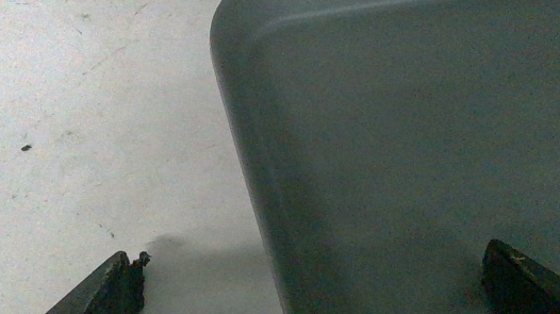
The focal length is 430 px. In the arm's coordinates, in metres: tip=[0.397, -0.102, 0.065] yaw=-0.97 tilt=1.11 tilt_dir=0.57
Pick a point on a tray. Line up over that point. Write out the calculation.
Tray: pixel (418, 168)
Spot straight below the gripper: (301, 267)
Offset right in the image ≈ 0.035 m
Offset up in the image ≈ 0.028 m
Image right, in the arm's axes = (cos(yaw), sin(yaw)) = (cos(-0.97), sin(-0.97)) = (0.565, -0.825)
Image up, in the arm's axes = (-sin(yaw), cos(yaw)) = (0.825, 0.565)
Move = offset right × image right + offset up × image up = 0.035 × (0.565, -0.825) + 0.028 × (0.825, 0.565) = (0.043, -0.013) m
Goal = tip + move = (0.397, -0.102) + (0.043, -0.013) = (0.440, -0.115) m
Length of the move = √(0.043² + (-0.013)²) = 0.045 m
Lined up already (within 0.02 m)? 0.045 ≥ 0.02, so no
